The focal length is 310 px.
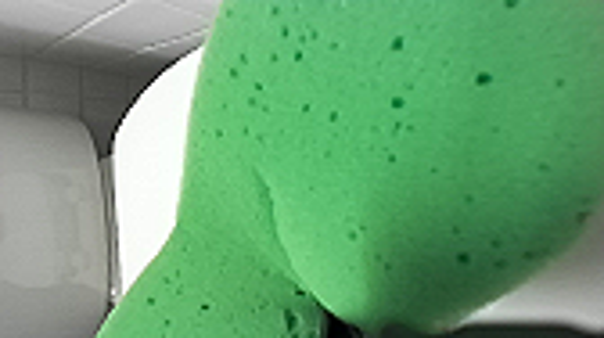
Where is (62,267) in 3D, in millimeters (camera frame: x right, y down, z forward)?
(-301, 126, 407)

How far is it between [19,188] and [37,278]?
115mm

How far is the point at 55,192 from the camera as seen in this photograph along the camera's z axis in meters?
0.410

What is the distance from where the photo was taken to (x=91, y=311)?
0.441 m

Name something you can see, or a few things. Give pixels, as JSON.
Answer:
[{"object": "white lid", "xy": [152, 181]}, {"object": "sponge", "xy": [386, 163]}]

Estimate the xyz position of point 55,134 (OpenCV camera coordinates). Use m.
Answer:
(-0.330, -0.051, 0.433)

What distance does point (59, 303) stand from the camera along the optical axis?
411 mm

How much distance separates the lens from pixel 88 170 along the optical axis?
436mm

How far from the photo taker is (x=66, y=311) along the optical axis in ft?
1.373

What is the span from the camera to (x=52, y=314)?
16.03 inches

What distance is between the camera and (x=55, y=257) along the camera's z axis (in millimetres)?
402

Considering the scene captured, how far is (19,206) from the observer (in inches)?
15.32
